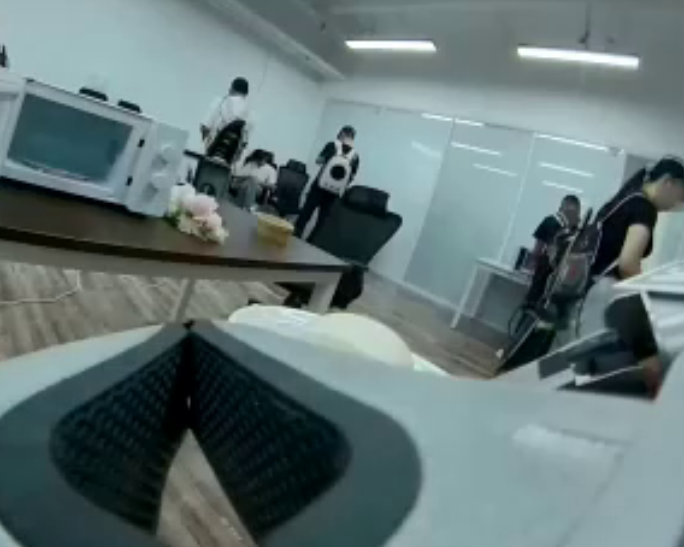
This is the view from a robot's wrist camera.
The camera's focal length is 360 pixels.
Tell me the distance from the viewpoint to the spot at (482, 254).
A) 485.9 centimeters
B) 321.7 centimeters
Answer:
A)
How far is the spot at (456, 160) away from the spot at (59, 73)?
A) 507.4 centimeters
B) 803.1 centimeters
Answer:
A)
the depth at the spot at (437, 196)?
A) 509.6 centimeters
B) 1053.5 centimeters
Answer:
A)
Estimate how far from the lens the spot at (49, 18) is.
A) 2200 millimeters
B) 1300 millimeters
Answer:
A)
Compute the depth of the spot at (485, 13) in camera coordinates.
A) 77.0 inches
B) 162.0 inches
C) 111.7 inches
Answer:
B)
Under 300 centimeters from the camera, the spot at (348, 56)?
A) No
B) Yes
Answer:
A)
